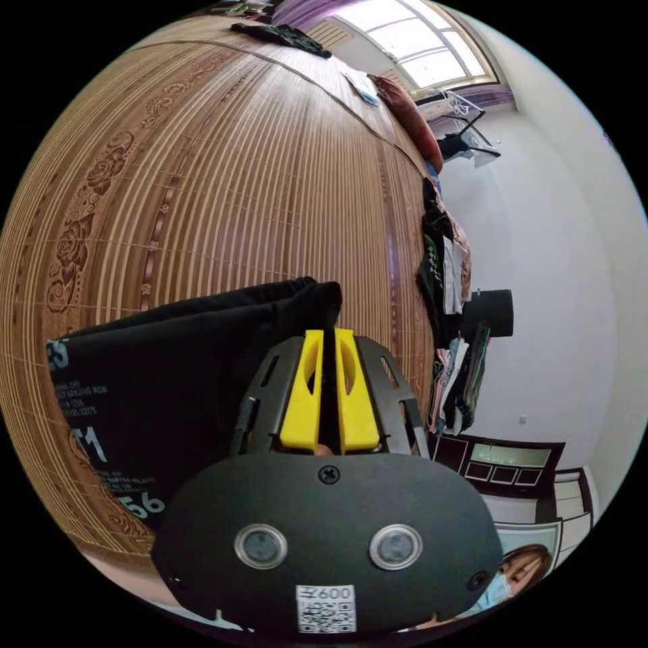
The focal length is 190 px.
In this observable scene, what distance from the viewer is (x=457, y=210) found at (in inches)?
151.26

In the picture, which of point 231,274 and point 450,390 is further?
point 450,390

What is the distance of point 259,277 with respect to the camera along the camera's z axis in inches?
14.02

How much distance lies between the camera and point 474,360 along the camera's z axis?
100.2 centimetres

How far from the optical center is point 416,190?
0.995m

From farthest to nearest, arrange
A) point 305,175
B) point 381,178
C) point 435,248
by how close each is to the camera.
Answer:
point 435,248
point 381,178
point 305,175

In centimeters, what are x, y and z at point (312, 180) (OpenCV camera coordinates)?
(-4.2, -43.0, 44.5)

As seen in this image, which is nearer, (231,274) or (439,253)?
(231,274)

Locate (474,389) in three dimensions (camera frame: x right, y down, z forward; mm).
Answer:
(916, 360, 951)

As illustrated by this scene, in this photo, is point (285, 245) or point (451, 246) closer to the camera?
point (285, 245)

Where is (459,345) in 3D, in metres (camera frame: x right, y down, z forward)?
(0.931, 0.101, 1.161)

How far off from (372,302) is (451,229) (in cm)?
106.0

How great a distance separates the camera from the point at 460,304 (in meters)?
1.201

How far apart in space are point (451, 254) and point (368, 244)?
86.2 cm

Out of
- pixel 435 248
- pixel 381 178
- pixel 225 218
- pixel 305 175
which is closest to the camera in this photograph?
pixel 225 218

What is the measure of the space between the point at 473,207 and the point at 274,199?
5851 mm

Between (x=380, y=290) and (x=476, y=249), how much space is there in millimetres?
5084

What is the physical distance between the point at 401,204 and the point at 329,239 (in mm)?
662

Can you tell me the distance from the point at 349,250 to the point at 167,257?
474 millimetres

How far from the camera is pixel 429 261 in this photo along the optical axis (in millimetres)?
957

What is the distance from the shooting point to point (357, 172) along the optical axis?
23.46 inches

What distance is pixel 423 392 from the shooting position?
37.13 inches

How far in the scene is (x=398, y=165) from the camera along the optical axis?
0.872 meters
